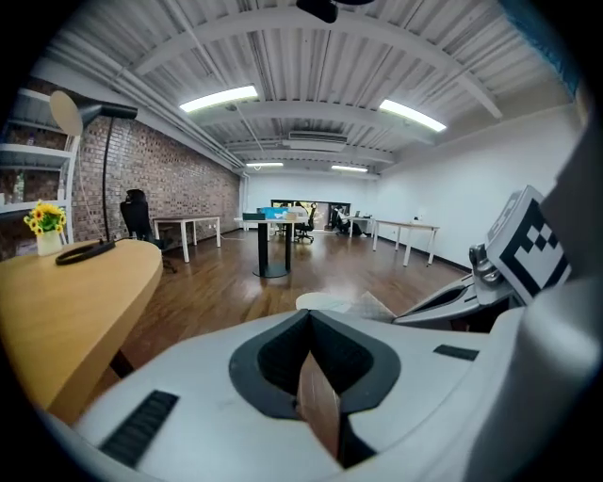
What's the camera depth reading for the brick wall near (178, 184)?
Answer: 2.49 m.
Depth reading at the surface at (375, 120)?
Answer: 2.20 m.
Tell me how far into the scene the surface at (327, 218) sits, measured from the camera.
Answer: 6.37 m.
Checking: how far is the surface at (197, 276) from my camera right now?
Answer: 1.64 m.
If you measured straight from the surface at (327, 218) to the brick wall near (178, 184) with a ruler, what would you get?
Answer: 5.50 m.
Determine whether the surface at (387, 123) is positioned at a distance of less than 5 m from the camera. Return a boolean.
Answer: True
How far is the surface at (297, 266) to the surface at (375, 120)?
Answer: 3.19 m.
When you look at this picture and think about how far things are from the camera, which would you say is nearer, the surface at (385, 261) or the surface at (324, 249)?
Answer: The surface at (385, 261).
